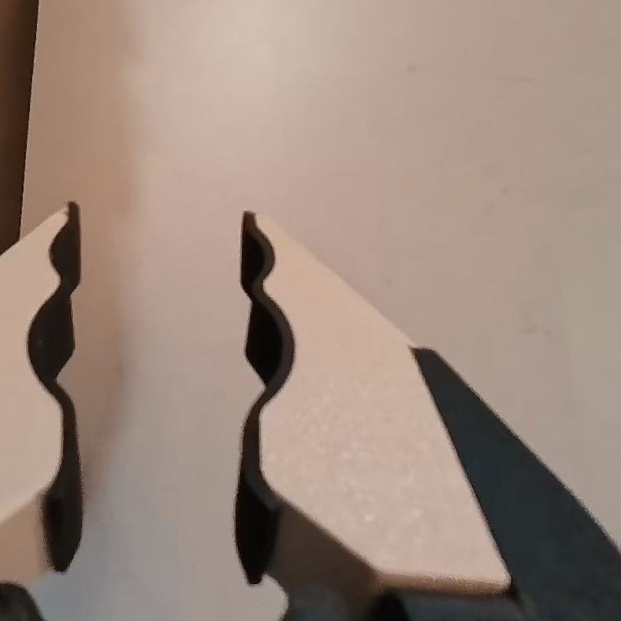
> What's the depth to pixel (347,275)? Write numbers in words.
Two hundred forty-six millimetres.
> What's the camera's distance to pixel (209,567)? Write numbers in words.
Two hundred three millimetres.
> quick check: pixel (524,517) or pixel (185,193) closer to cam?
Pixel (524,517).
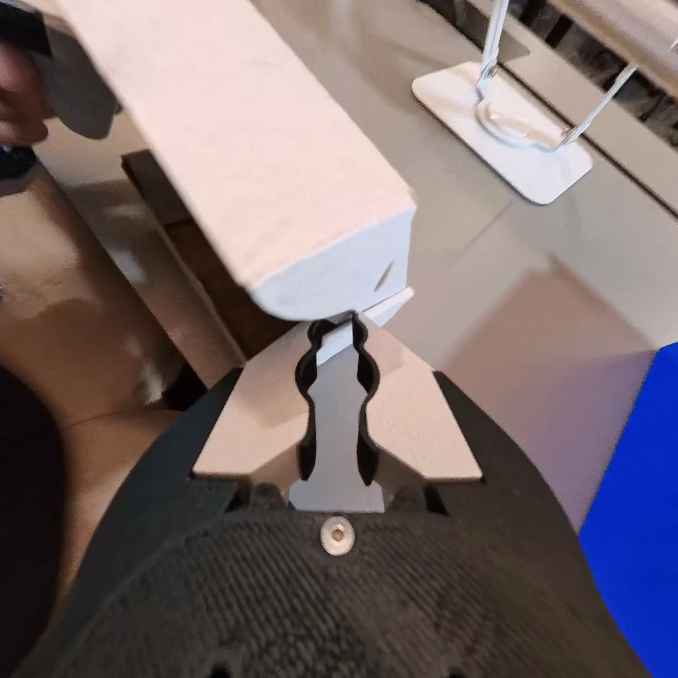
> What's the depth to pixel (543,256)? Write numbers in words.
Two hundred ninety-five millimetres.
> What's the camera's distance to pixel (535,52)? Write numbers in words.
Four hundred seventy-eight millimetres.
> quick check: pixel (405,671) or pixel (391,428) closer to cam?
Pixel (405,671).
